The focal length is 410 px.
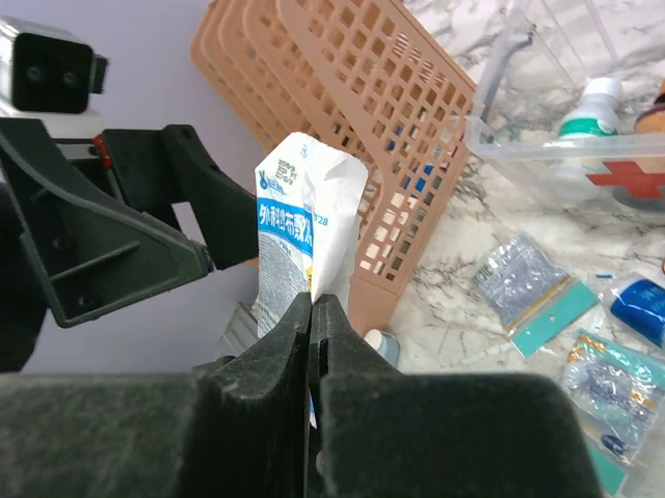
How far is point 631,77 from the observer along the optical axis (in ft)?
1.199

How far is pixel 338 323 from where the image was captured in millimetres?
111

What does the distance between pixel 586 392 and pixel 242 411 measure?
0.325 meters

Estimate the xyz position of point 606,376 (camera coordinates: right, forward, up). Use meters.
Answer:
(0.192, 0.286, -0.089)

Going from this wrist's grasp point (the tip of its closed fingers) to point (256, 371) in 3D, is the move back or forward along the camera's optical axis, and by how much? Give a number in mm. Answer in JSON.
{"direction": "back", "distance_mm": 70}

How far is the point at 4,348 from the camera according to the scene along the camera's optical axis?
0.890 feet

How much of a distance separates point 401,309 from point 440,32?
427 millimetres

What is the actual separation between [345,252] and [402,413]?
108 mm

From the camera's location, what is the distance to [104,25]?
0.546 metres

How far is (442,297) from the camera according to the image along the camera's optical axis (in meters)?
0.434

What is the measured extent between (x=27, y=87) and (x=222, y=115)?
0.463 m

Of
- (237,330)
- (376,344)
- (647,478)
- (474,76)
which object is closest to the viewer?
(647,478)

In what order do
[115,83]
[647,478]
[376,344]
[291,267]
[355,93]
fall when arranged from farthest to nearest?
1. [115,83]
2. [376,344]
3. [355,93]
4. [647,478]
5. [291,267]

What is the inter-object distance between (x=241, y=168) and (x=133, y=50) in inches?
8.97

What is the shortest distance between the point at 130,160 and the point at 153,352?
22.27 inches

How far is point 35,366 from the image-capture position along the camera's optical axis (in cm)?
63.1

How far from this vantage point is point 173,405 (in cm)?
3.3

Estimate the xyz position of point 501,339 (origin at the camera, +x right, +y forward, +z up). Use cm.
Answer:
(15.1, 36.9, -8.1)

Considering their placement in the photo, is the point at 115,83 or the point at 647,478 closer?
the point at 647,478

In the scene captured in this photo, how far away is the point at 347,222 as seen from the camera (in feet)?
0.433

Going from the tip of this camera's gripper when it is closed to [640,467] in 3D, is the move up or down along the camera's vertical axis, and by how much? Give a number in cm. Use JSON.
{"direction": "down", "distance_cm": 12.4}

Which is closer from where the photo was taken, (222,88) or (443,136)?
(443,136)

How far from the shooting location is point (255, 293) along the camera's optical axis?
30.83 inches

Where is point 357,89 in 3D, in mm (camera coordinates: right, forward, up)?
(22, 383, 152)

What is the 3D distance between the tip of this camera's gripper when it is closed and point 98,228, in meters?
0.111

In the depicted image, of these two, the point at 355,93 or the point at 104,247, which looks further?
the point at 355,93

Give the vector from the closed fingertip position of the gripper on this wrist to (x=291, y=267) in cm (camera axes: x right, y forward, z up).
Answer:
(-1.1, 1.9, 1.2)
